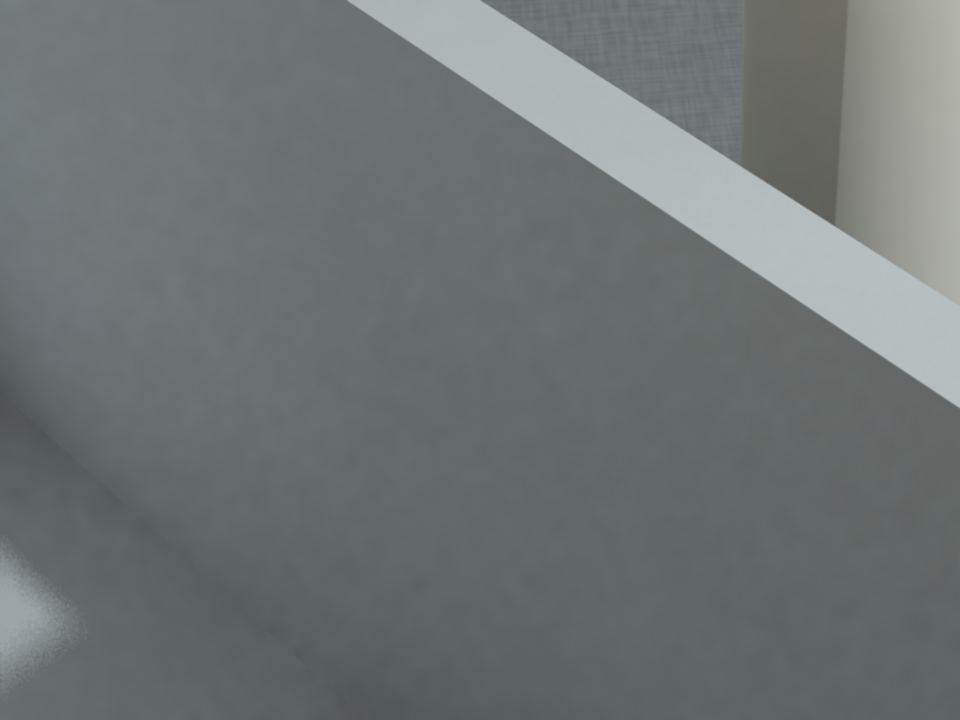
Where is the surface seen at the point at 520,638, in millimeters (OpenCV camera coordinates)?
(7, 51, 464)

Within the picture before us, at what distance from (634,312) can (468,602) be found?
4.79 inches

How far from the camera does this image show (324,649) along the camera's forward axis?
1.802 ft

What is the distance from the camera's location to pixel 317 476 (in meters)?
0.50

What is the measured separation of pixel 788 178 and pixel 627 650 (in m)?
0.09

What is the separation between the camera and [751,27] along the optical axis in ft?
1.32

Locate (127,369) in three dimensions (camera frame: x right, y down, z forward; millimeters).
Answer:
(-77, 2, 547)

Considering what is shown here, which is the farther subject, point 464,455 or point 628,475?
point 464,455

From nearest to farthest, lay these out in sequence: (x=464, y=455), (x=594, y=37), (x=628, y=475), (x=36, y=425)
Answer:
(x=628, y=475) < (x=464, y=455) < (x=36, y=425) < (x=594, y=37)

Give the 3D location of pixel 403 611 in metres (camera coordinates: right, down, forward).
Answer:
(-0.015, 0.050, 0.501)

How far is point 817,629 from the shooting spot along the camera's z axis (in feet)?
1.24

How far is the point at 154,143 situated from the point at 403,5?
10.1cm

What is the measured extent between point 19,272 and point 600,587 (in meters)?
0.20

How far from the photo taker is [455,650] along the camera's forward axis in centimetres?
49.2

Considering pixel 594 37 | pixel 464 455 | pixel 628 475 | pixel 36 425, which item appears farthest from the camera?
pixel 594 37

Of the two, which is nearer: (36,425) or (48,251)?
(48,251)

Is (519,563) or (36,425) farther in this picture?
(36,425)

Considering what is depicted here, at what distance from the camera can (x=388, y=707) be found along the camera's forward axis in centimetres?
53.8

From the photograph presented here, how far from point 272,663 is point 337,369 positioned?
0.415 feet

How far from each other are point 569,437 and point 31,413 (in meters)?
0.25

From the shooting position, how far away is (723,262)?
1.119ft

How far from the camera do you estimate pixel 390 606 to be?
0.51 metres

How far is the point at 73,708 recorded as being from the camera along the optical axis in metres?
0.56
